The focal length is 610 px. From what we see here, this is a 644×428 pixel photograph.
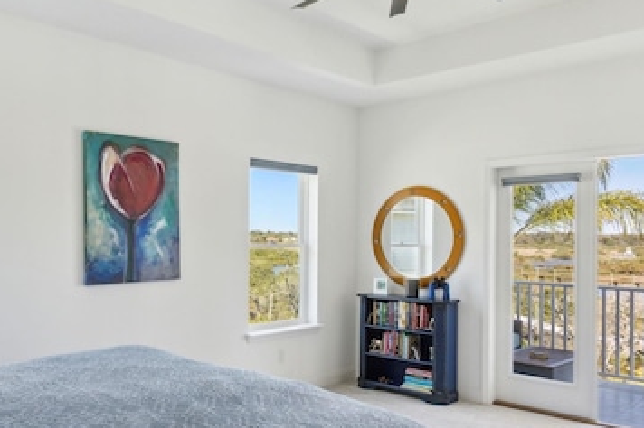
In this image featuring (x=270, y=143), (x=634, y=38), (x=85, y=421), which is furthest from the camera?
(x=270, y=143)

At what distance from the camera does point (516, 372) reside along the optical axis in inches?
201

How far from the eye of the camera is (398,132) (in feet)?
18.6

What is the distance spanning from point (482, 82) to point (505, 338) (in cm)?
207

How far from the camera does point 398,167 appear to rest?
5.66 metres

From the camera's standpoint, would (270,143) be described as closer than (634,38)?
No

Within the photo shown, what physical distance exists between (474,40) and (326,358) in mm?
2874

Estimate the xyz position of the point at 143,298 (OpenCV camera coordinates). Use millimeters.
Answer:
(-1217, 579, 4037)

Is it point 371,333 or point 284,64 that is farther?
point 371,333

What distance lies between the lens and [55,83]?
3600mm

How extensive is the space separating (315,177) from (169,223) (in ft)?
5.59

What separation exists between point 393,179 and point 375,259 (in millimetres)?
739

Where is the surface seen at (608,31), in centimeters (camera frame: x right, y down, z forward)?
(175, -112, 414)

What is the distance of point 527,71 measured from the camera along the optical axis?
16.0 feet

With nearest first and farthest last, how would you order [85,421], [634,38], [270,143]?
[85,421] → [634,38] → [270,143]

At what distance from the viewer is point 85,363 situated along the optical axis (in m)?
2.58

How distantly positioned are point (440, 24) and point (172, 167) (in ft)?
7.17

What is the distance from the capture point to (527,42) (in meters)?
4.45

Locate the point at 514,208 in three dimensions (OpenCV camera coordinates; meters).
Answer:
(1.52, -0.03, 5.17)

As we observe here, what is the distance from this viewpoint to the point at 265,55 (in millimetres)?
4231

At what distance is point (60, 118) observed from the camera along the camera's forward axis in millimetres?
3623

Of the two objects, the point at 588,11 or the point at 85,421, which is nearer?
the point at 85,421

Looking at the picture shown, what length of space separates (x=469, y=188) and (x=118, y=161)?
2860mm
